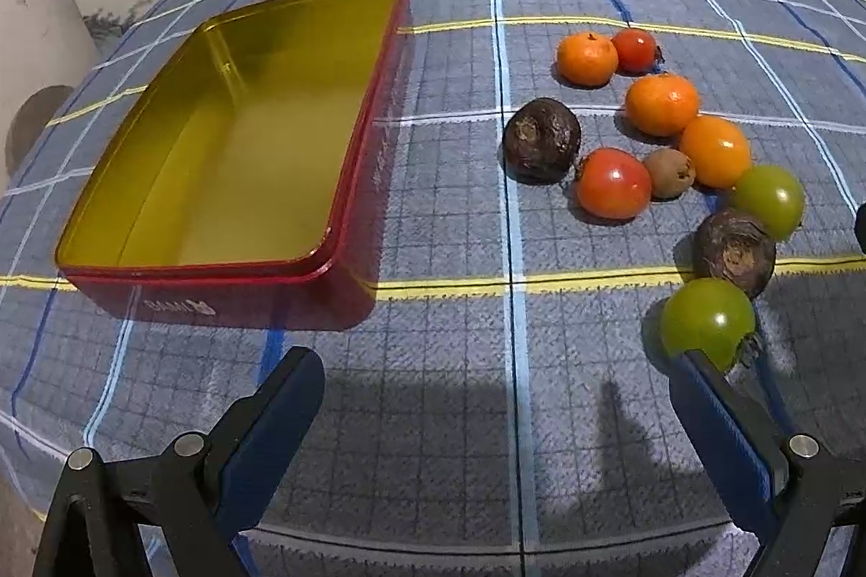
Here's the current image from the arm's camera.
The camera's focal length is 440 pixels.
Query: If you put the small brown fruit at 671,169 next to the dark wrinkled fruit at 543,133 on a table, which would be longer?
Result: dark wrinkled fruit
Query: What should the robot do to move the dark wrinkled fruit at 543,133 to where the small red tomato at 615,185 is? Give the distances along the camera's left/right, up/down and forward/back. (in metres) Positive means right and up and forward.
Result: +0.029, -0.026, -0.019
Query: From the small brown fruit at 671,169, in which camera directions and by how much does the dark wrinkled fruit at 543,133 lie? Left/right, up/down, forward/back please. (in metres) Count right and up and forward as positive.
Result: -0.059, +0.017, +0.011
Query: Does the small red tomato at 615,185 have a width larger than 0.023 metres?
Result: yes
